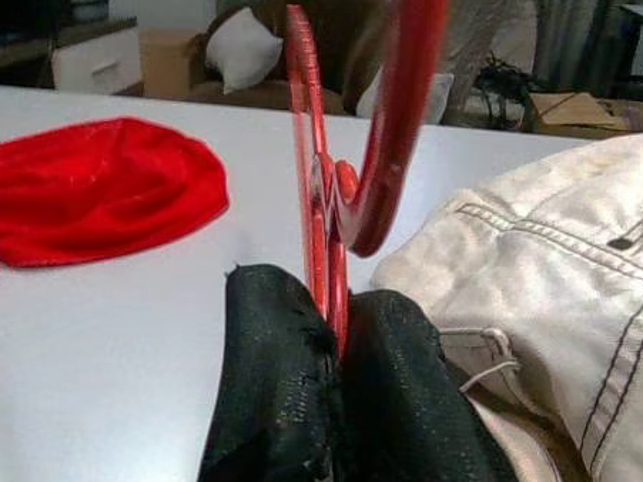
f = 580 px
Can you tell me which is farther away, the spot at (x=618, y=394) or the spot at (x=60, y=243)? Answer: the spot at (x=60, y=243)
Distance of the spot at (x=503, y=344) from the lens? Answer in cm. Answer: roughly 21.1 cm
Which one is farther, camera-wise: the spot at (x=568, y=218) or the spot at (x=263, y=324)? Answer: the spot at (x=568, y=218)
Please tell me the depth of the spot at (x=86, y=181) as seen from the camera. Answer in cm. Answer: roughly 42.7 cm
How far is the spot at (x=568, y=218) away from the spot at (x=263, y=324)? Answer in cm. Answer: roughly 21.9 cm
How far does the camera sit from the spot at (x=489, y=224)? Answer in cm. Answer: roughly 29.3 cm
